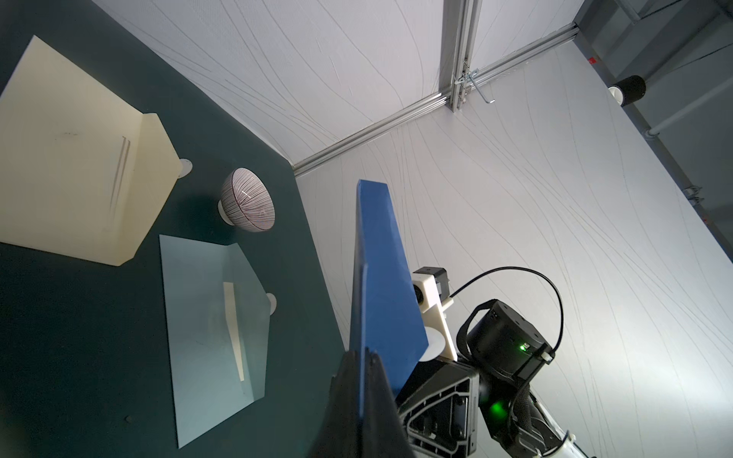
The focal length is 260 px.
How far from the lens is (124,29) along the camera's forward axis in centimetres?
39.3

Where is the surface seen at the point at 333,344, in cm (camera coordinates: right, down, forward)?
(-7.5, 29.5, 65.3)

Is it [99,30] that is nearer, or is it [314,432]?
[99,30]

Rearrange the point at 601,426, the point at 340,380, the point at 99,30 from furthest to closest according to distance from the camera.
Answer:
1. the point at 601,426
2. the point at 99,30
3. the point at 340,380

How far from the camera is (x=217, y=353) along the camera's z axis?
330 millimetres

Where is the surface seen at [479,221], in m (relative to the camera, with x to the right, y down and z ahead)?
(0.333, 0.003, 0.731)

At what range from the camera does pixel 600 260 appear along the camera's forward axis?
636 millimetres

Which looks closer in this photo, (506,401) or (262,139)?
(506,401)

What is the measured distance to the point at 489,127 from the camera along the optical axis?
77.8 cm

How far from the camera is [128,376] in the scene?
9.28 inches

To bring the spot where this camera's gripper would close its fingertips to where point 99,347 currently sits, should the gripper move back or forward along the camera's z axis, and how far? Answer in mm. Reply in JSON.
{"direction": "forward", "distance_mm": 129}

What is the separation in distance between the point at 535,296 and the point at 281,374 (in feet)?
2.05

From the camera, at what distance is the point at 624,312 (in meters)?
0.60

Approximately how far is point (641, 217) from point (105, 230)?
3.351ft

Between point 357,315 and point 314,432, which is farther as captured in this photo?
point 314,432

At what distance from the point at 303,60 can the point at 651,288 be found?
0.93 metres

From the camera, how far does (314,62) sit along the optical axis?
572 millimetres

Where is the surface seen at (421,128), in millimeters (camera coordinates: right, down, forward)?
(191, -279, 835)

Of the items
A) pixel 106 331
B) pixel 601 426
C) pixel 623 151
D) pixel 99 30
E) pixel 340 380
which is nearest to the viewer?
pixel 340 380

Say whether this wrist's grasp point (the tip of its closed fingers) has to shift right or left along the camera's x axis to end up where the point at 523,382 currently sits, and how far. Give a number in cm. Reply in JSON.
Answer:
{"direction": "right", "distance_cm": 16.3}

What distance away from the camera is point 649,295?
0.60 m

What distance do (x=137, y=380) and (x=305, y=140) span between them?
0.68m

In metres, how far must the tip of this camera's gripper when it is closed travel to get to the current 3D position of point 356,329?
0.01

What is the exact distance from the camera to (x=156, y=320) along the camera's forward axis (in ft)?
0.91

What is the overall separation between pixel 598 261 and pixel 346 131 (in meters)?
0.76

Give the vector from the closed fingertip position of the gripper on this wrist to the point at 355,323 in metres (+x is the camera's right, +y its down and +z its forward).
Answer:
(-0.003, -0.013, 0.006)

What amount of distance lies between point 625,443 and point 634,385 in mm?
116
